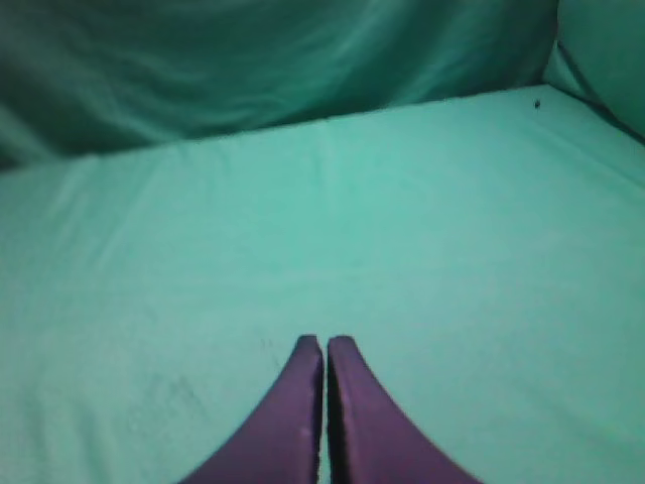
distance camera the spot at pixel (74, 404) 34.5 centimetres
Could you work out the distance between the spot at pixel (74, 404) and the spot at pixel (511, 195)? 38.7 centimetres
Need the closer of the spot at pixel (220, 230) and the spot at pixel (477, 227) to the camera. The spot at pixel (477, 227)
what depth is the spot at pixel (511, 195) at 44.7 centimetres
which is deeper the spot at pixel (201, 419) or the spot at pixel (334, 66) The spot at pixel (334, 66)
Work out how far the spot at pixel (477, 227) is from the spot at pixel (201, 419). 26.0 centimetres
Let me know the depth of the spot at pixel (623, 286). 32.9 centimetres
